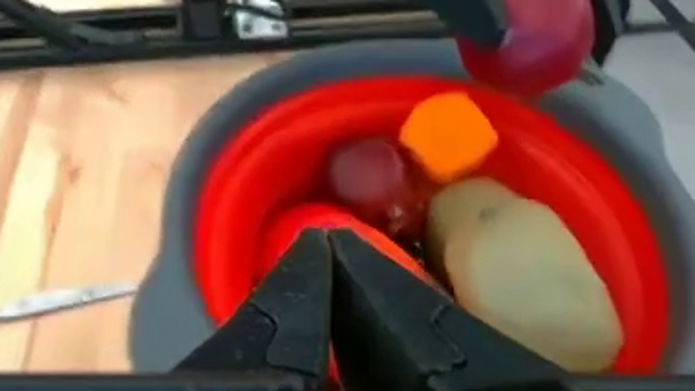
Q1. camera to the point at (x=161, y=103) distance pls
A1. about 22 inches

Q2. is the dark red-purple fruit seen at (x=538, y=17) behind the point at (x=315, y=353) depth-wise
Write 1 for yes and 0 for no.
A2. 1

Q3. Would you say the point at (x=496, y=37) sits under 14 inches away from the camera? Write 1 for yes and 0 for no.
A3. 1

